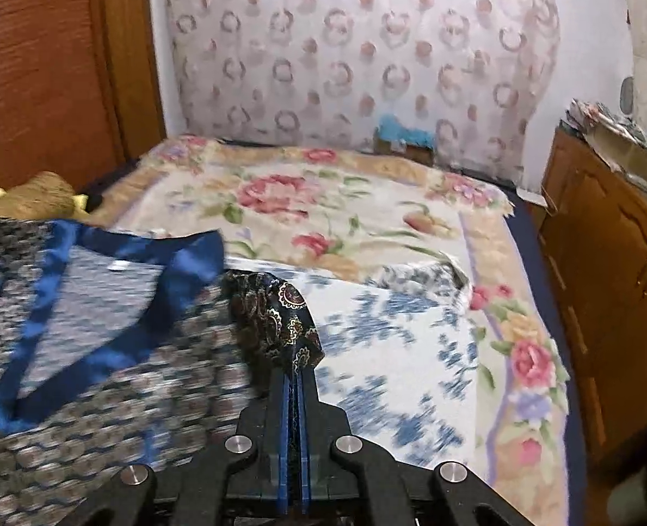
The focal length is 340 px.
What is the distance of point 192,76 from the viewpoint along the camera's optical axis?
184.3 centimetres

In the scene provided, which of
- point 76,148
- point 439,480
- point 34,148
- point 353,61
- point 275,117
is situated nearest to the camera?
point 439,480

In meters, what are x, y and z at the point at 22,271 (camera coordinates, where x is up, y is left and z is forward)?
(0.000, 0.286, 0.230)

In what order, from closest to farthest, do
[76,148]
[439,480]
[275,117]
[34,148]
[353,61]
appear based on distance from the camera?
[439,480]
[34,148]
[76,148]
[353,61]
[275,117]

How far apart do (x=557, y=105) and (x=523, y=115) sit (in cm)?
24.0

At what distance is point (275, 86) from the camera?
180.8cm

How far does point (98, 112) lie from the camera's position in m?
1.049

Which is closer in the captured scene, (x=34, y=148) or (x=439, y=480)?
(x=439, y=480)

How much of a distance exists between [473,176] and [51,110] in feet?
6.618

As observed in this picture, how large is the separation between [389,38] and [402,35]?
0.230 ft

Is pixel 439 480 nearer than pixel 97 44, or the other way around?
pixel 439 480

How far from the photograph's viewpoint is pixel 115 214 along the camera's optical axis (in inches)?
34.77

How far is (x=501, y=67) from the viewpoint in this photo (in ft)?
4.647

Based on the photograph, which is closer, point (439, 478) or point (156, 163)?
point (439, 478)

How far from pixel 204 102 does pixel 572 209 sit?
218.1 cm

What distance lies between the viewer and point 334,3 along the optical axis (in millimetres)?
1433

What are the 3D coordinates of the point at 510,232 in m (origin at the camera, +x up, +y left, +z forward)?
(0.102, -0.571, 0.921)

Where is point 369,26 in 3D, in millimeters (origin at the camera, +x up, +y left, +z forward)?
(1267, -271, 1479)

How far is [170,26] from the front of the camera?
1.624m

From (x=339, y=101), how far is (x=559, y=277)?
147.9 cm

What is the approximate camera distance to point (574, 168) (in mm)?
1228

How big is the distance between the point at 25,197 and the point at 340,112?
176.5 centimetres

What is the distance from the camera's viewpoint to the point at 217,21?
158.9 cm
